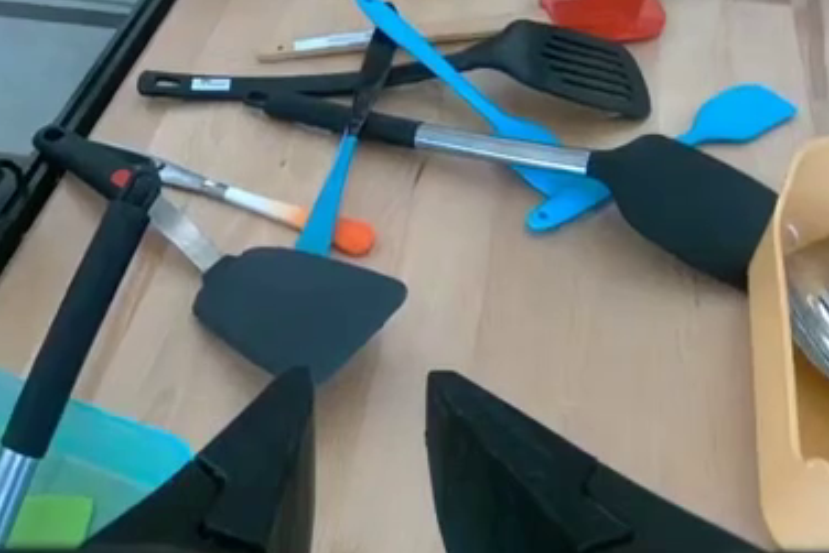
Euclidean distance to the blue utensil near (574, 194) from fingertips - 35.2 cm
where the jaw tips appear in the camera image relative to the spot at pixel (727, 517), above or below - above
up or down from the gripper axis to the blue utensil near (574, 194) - down
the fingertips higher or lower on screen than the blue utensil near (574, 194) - lower
